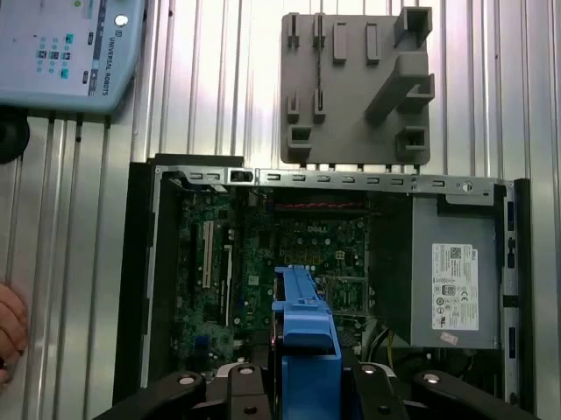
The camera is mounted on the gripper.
Input: Need depth of point 81,80 from the camera. Give it in m.
Output: About 0.462 m
Input: Check whether the distance from the camera to point 124,101 is below 1 m. Write 1 for yes and 0 for no.
Output: 1
Input: what is distance of point 472,297 to the camera
Give it in m.
Output: About 0.315 m
